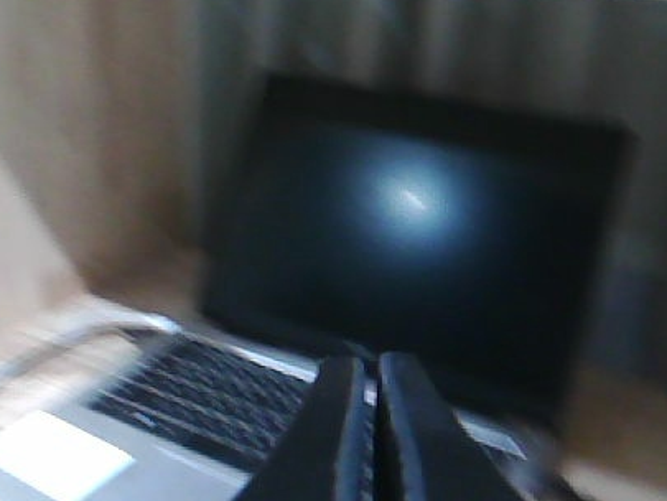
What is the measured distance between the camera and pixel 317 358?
0.554 m

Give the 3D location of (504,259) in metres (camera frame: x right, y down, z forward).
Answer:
(0.116, 0.006, 0.548)

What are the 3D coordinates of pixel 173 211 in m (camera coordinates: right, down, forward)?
(-0.156, -0.038, 0.807)

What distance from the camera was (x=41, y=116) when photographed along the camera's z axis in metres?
0.613

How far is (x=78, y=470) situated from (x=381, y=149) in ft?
0.990

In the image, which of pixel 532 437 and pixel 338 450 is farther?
pixel 532 437

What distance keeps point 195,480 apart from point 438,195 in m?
0.257

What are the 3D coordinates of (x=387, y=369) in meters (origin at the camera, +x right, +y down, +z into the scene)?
(0.008, 0.016, 0.113)

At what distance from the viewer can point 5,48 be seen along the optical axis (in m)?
0.572

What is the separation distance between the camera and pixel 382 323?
59.6cm

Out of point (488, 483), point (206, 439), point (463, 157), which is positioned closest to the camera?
point (488, 483)

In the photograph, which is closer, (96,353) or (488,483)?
(488,483)

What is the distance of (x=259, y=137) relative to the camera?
64.9 cm

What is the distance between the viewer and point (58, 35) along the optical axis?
2.007ft

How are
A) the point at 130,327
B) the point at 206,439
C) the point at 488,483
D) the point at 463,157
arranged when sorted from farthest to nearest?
the point at 130,327, the point at 463,157, the point at 206,439, the point at 488,483

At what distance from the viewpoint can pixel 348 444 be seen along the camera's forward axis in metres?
0.091

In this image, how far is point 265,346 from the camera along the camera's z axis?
2.062 feet

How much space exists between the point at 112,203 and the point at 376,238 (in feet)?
0.853

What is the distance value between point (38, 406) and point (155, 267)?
0.230 m

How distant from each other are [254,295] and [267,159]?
0.355ft

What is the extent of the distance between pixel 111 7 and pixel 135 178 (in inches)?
5.81

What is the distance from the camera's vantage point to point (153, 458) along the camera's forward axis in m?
0.490
